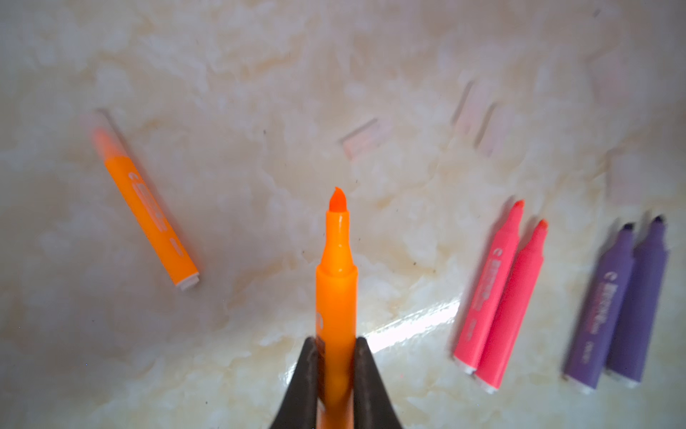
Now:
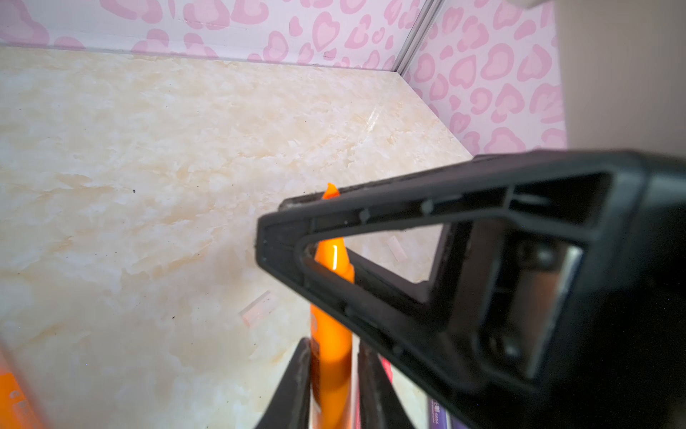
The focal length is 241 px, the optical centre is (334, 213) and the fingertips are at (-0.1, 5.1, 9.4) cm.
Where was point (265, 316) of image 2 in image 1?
[372, 150]
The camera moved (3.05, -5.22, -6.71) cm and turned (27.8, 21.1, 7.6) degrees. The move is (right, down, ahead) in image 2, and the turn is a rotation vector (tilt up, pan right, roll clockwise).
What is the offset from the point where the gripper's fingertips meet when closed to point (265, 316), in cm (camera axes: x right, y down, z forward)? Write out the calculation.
Same point in image 1: (372, 150)
Lens distortion: small, but non-square pixels can throw off triangulation
Depth ~ 25.1 cm
Right of the camera ~ -7.2 cm
Down from the camera ~ 10.0 cm
From the fingertips = (right, down, depth) - fingertips = (-7.2, 10.0, 25.1) - (-0.1, 5.1, 9.4) = (-7.1, 4.9, 15.7) cm
Between the fingers? no
